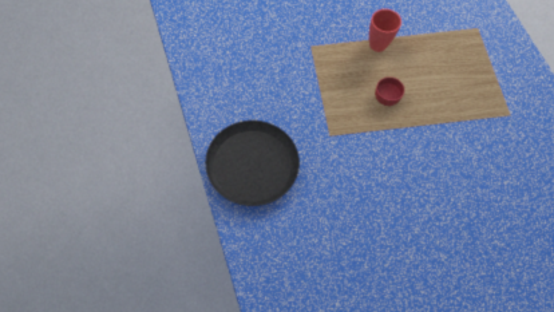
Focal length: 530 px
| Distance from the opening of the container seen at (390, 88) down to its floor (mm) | 18 mm |
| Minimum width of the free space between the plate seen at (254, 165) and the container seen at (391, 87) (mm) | 193 mm |
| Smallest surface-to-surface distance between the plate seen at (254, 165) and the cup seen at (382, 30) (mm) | 264 mm |
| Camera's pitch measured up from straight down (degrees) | 26° |
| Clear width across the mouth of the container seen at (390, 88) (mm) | 50 mm |
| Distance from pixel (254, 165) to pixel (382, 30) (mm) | 392 mm |
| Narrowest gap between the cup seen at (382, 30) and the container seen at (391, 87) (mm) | 70 mm |
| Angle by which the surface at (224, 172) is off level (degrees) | 0° |
